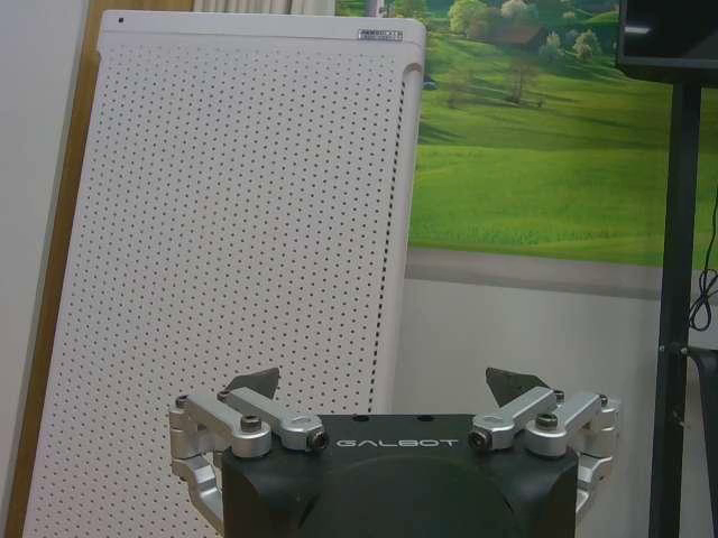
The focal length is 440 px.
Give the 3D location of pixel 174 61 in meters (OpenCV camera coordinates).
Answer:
(-0.305, -0.358, 0.727)

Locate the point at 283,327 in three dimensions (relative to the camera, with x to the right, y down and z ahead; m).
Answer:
(-0.114, 0.077, 0.670)

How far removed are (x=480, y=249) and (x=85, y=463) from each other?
954mm

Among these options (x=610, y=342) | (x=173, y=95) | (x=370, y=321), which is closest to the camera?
(x=370, y=321)

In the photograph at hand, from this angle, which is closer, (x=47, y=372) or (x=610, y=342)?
(x=47, y=372)

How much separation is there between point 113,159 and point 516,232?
0.924 meters

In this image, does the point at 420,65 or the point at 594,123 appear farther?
the point at 594,123

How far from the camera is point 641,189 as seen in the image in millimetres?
1125

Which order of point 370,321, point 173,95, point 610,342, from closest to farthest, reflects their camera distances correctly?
point 370,321, point 173,95, point 610,342

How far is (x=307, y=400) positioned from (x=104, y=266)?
0.393m

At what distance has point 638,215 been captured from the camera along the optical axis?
1121 mm

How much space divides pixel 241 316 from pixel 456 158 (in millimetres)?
773

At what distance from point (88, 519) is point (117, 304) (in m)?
0.332

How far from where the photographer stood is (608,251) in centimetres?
112.2

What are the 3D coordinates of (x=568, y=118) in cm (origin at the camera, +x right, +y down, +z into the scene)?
(55.3, -42.1, 116.1)

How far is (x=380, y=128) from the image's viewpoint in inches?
26.78

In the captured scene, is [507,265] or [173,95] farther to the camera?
[507,265]

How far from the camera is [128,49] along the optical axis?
73.8 cm

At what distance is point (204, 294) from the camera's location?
0.688 metres

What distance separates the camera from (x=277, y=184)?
69.0cm

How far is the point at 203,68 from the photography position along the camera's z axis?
0.720m

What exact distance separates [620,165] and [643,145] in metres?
0.078

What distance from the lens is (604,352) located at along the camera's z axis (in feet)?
3.624
